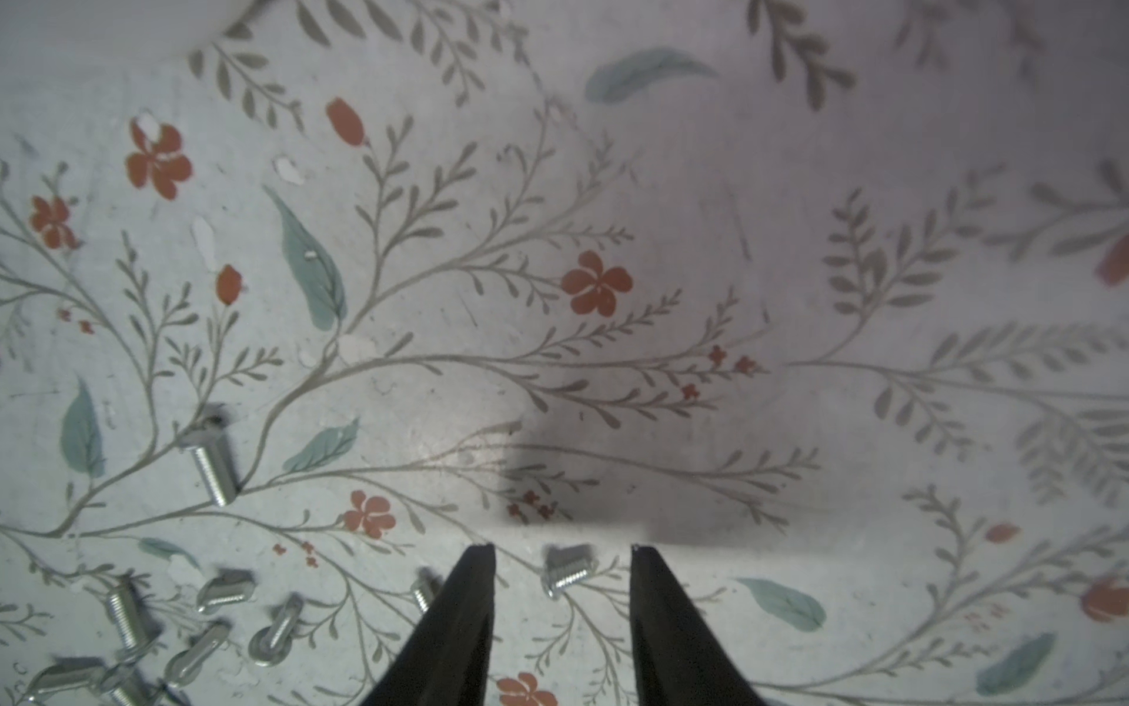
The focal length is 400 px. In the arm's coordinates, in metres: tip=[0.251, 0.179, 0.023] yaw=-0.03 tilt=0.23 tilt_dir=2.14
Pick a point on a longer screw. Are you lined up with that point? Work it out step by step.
Longer screw: at (123, 611)
Going straight down, the gripper lands at: (568, 532)
Error right in the picture ≈ -0.147 m
Error up in the picture ≈ -0.040 m
Picture right, in the arm's axes = (cos(yaw), sin(yaw)) = (cos(-0.03), sin(-0.03)) = (1.000, -0.030)
Picture up, in the arm's axes = (-sin(yaw), cos(yaw)) = (0.030, 1.000)
Move = error right * picture right + error up * picture up = -0.147 * (1.000, -0.030) + (-0.040) * (0.030, 1.000) = (-0.148, -0.036) m
Target = tip + move = (0.251, 0.179) + (-0.148, -0.036) = (0.103, 0.143) m
Distance to move = sqrt((-0.148)^2 + (-0.036)^2) = 0.152 m
Lined up (within 0.02 m)? 0.152 >= 0.02, so no
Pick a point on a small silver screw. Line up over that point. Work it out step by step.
Small silver screw: at (268, 648)
Going straight down, the gripper lands at: (568, 532)
Error right in the picture ≈ -0.092 m
Error up in the picture ≈ -0.044 m
Picture right, in the arm's axes = (cos(yaw), sin(yaw)) = (cos(-0.03), sin(-0.03)) = (1.000, -0.030)
Picture up, in the arm's axes = (-sin(yaw), cos(yaw)) = (0.030, 1.000)
Move = error right * picture right + error up * picture up = -0.092 * (1.000, -0.030) + (-0.044) * (0.030, 1.000) = (-0.093, -0.041) m
Target = tip + move = (0.251, 0.179) + (-0.093, -0.041) = (0.158, 0.138) m
Distance to move = sqrt((-0.093)^2 + (-0.041)^2) = 0.102 m
Lined up already (within 0.02 m)? 0.102 >= 0.02, so no
